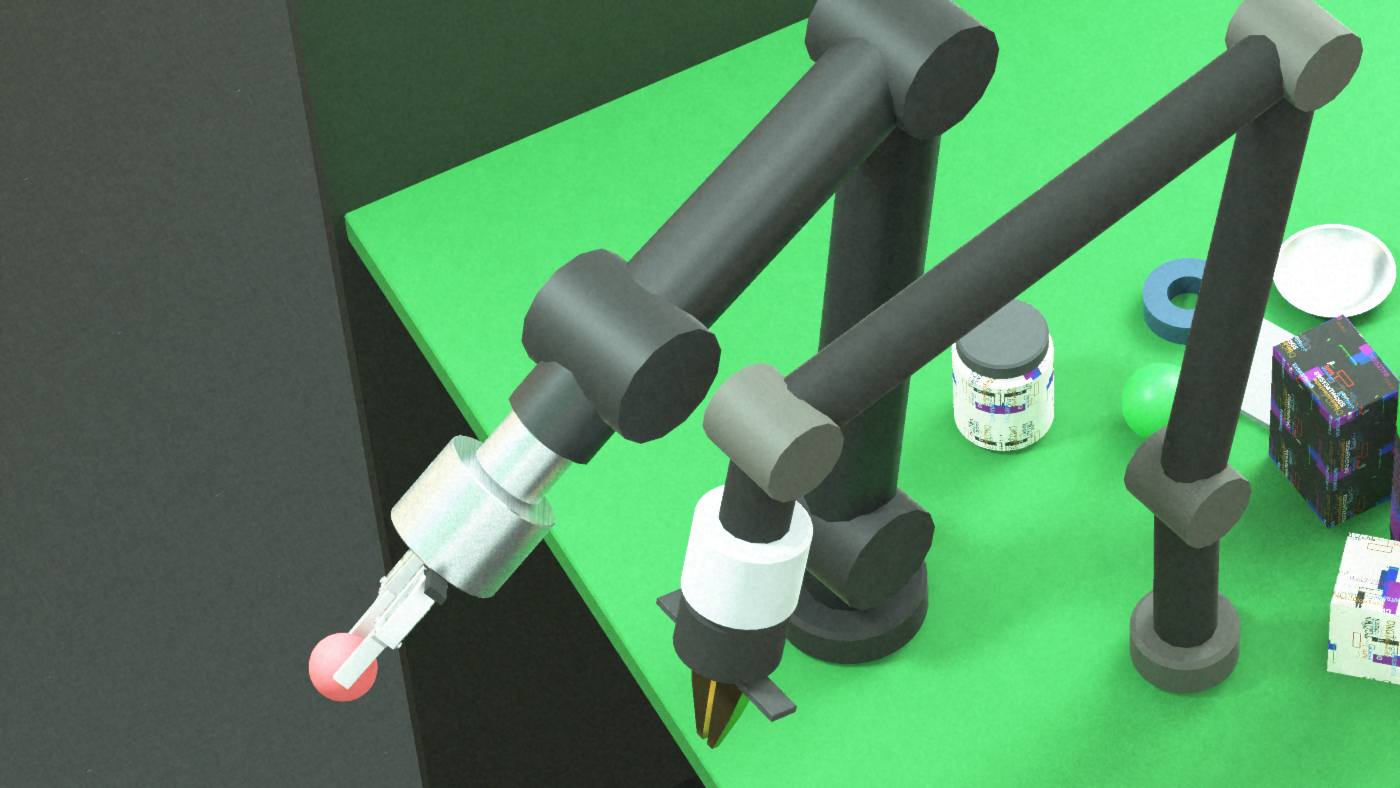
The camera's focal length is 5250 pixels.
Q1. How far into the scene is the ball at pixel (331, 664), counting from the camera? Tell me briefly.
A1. Looks like 3.27 m.

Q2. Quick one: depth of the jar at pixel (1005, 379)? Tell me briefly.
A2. 3.71 m.

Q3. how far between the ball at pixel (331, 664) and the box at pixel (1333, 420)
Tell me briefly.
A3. roughly 0.77 m

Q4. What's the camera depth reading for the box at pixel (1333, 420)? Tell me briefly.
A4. The camera is 3.62 m from the box at pixel (1333, 420).

